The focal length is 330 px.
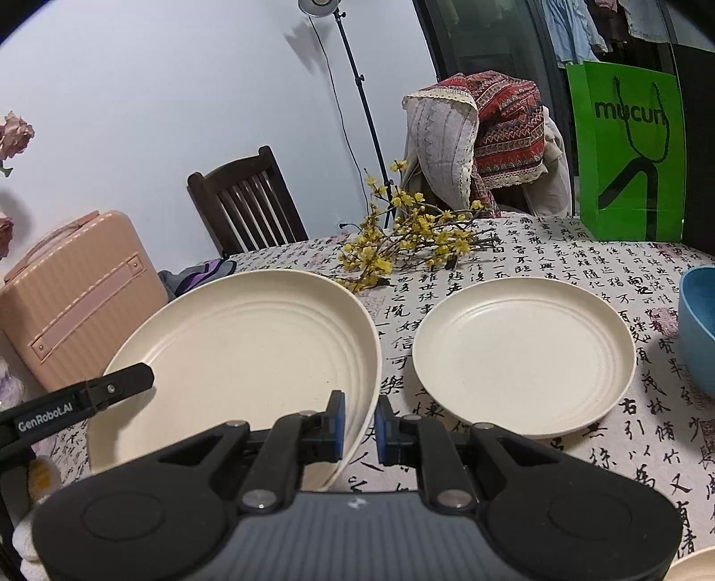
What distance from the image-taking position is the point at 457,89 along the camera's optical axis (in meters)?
0.781

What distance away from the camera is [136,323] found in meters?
0.508

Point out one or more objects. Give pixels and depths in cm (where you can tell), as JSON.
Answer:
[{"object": "yellow flower branch", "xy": [402, 241], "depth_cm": 44.8}, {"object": "green paper bag", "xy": [630, 151]}, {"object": "pink suitcase", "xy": [80, 304], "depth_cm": 40.3}, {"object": "large cream plate", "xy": [250, 349], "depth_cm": 20.6}]

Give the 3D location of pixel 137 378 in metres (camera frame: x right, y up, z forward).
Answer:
(-0.137, -0.035, 0.172)

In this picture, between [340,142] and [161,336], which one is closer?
[161,336]

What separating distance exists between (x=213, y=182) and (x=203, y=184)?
5.4 centimetres

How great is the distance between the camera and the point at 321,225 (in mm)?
1520

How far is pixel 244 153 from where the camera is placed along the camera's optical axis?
40.09 inches

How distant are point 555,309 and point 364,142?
159.5 centimetres

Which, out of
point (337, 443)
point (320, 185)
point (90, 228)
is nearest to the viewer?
point (337, 443)

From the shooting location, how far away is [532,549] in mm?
38

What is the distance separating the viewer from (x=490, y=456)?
69 mm

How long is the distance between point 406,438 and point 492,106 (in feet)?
3.344

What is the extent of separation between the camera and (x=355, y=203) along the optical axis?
6.160ft

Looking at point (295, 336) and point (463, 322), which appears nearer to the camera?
point (295, 336)

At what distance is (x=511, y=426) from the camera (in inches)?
8.78

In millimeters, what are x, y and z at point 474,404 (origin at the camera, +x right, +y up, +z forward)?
(94, -67, 253)

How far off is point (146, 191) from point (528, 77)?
1938mm
